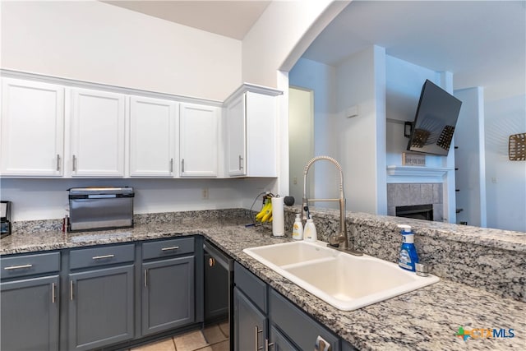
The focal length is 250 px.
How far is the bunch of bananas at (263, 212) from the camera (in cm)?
202.2
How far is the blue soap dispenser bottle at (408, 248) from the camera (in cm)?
107.7
